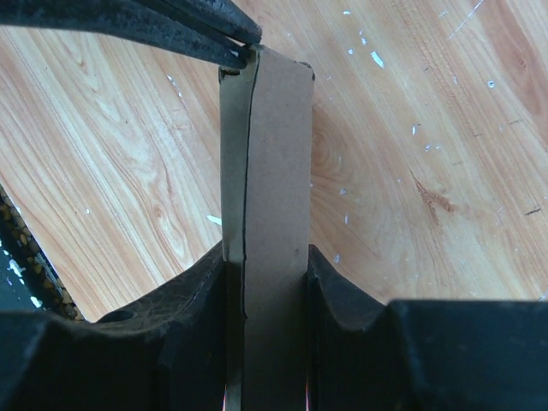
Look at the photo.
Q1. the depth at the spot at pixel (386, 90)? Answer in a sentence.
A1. The spot at pixel (386, 90) appears at a camera distance of 17.5cm.

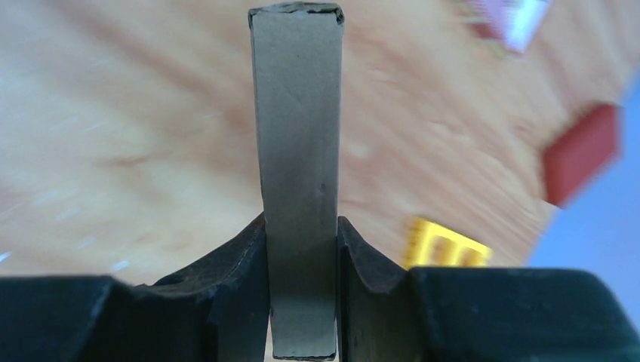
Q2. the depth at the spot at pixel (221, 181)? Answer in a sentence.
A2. The spot at pixel (221, 181) appears at a camera distance of 23.4cm.

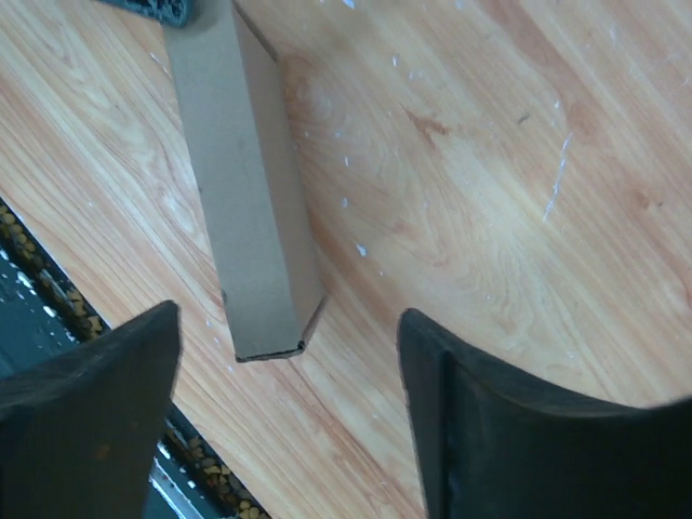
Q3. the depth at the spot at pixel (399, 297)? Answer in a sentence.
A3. The spot at pixel (399, 297) appears at a camera distance of 24.8cm.

